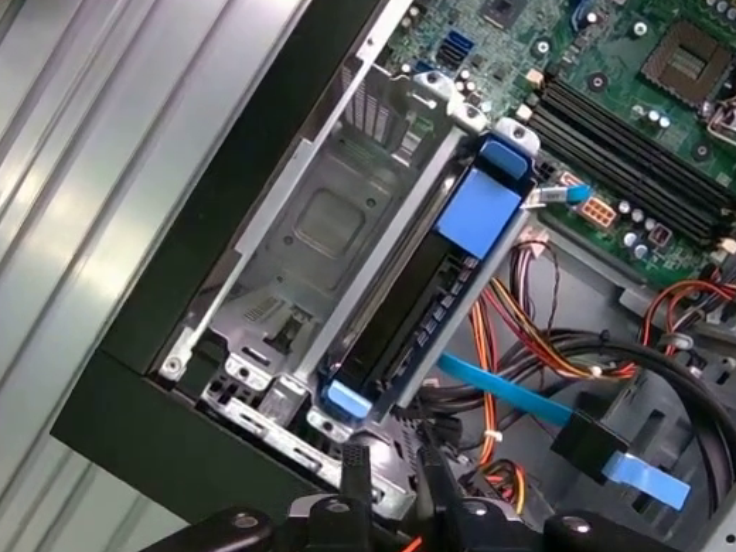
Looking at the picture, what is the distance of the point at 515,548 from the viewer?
95 mm

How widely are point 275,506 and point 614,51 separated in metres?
0.313

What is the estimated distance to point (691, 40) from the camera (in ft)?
1.092

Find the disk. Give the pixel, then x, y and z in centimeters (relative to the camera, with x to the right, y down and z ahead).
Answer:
[422,303], at (2.0, 1.0, 20.5)

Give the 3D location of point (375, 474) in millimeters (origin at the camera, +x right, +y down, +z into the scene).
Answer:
(3, 69, 195)

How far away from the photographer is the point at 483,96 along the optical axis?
0.334m

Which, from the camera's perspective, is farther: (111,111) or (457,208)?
(111,111)

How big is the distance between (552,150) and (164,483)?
0.274m

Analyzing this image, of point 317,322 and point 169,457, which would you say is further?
point 317,322

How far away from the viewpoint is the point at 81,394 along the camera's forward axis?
186 mm

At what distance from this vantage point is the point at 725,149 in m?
0.340

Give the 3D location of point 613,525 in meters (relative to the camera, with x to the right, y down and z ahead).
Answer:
(0.046, 0.047, 0.107)

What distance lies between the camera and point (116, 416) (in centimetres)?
18.7

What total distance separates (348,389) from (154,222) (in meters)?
0.216

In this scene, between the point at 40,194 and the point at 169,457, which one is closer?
the point at 169,457

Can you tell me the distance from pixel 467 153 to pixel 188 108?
218 millimetres

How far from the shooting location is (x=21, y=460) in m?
0.366

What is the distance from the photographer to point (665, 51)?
0.333m
